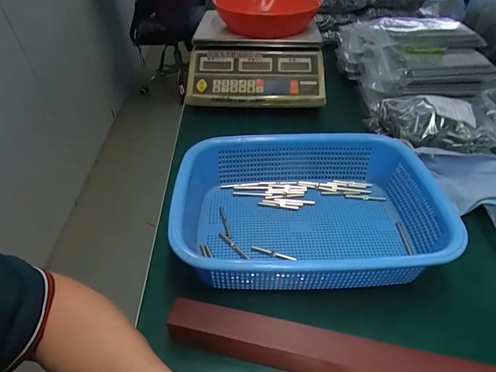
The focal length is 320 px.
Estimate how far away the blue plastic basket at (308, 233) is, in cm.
38.0
